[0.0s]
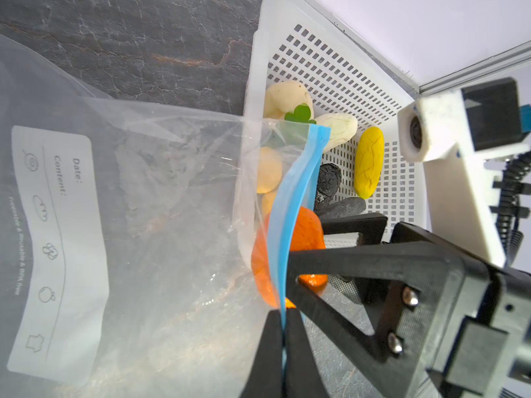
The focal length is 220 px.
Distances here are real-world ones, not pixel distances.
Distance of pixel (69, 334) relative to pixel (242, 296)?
166 mm.
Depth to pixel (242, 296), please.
295 mm.
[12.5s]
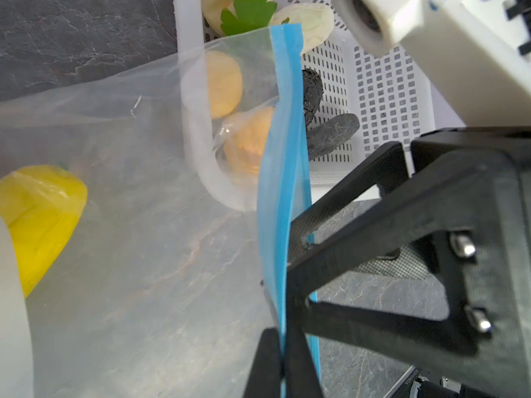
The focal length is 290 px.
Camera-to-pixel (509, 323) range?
78 mm.
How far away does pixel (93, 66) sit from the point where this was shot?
234 mm.
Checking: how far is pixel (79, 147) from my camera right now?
226 mm.
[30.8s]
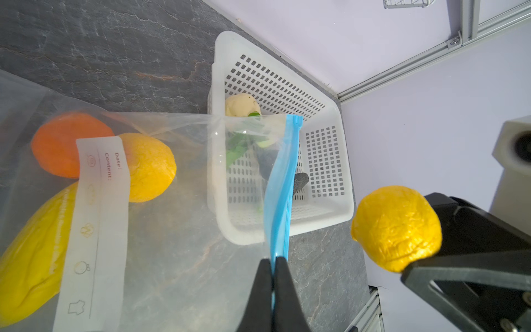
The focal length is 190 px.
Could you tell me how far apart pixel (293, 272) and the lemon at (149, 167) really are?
354 mm.
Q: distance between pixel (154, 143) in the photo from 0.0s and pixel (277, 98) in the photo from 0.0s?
144 mm.
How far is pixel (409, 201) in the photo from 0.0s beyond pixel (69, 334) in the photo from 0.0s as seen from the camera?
177 mm.
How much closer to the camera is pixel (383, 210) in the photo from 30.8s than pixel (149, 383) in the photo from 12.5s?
130 mm.
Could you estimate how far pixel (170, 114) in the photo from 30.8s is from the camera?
282 mm.
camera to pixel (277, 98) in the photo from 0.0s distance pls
262 mm.
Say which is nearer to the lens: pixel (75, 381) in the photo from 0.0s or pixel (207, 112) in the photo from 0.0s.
Pixel (75, 381) in the photo from 0.0s.
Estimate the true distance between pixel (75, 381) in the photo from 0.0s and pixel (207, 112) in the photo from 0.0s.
274 mm.
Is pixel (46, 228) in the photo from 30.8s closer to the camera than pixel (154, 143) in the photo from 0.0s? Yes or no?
Yes.
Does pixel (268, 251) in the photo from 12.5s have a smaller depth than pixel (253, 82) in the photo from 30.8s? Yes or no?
Yes.
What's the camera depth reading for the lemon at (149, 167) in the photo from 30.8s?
188 mm.
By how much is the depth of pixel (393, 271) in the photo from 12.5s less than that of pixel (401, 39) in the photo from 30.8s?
410 mm.
